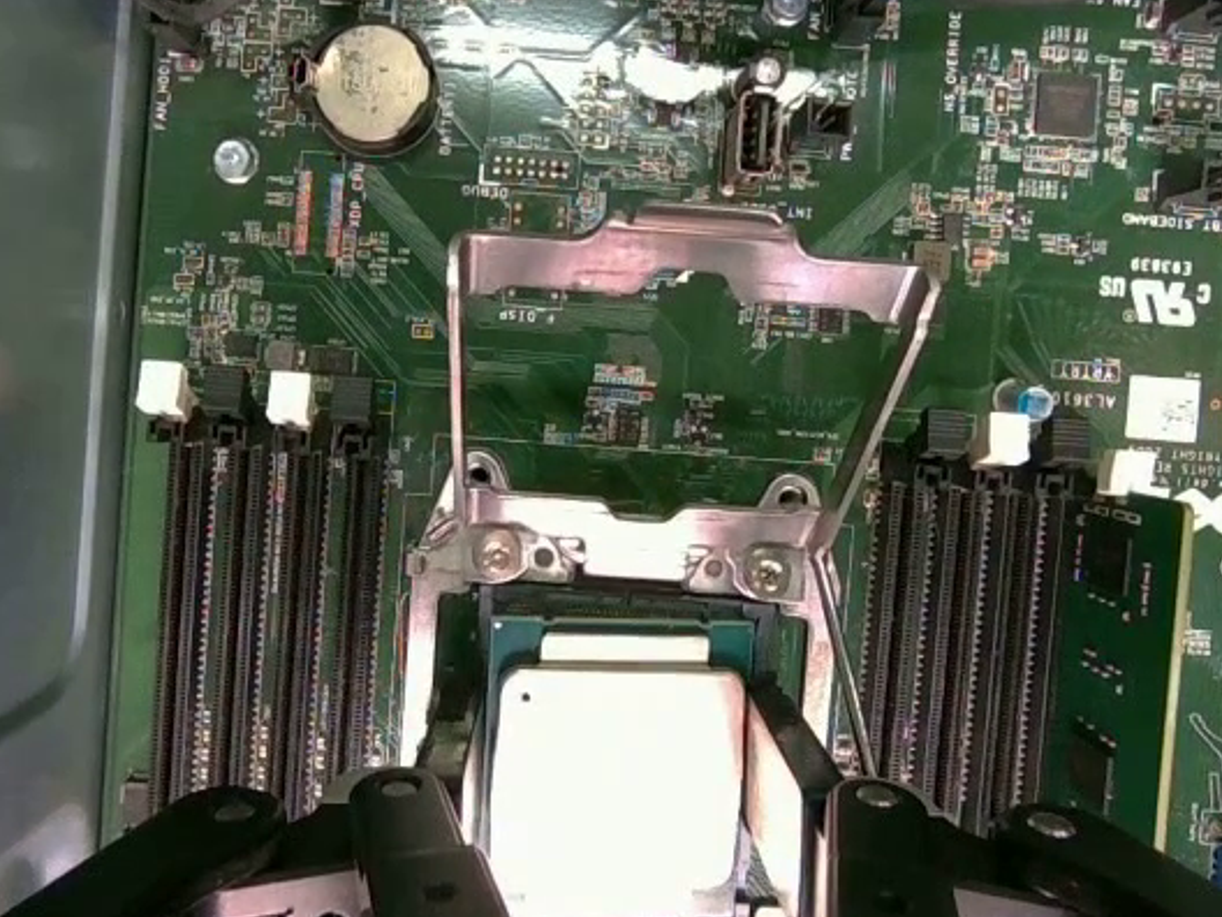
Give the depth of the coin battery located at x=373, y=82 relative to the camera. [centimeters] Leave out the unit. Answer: 16
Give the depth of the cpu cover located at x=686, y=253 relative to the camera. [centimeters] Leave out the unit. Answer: 11
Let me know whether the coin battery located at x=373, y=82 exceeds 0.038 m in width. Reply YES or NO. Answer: NO
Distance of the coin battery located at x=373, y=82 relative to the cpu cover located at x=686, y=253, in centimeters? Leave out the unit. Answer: 7
